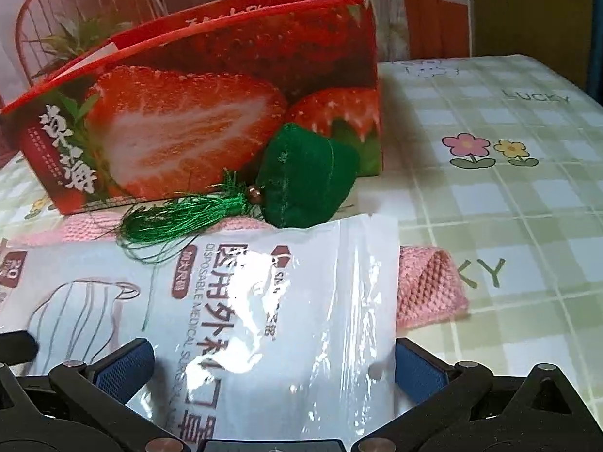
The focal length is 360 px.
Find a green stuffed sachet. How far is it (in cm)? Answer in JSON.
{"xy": [308, 172], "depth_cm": 19.2}
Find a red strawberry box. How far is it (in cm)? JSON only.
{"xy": [184, 98], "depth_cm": 22.1}
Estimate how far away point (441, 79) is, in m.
0.36
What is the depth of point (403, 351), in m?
0.12
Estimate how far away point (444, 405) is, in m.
0.07
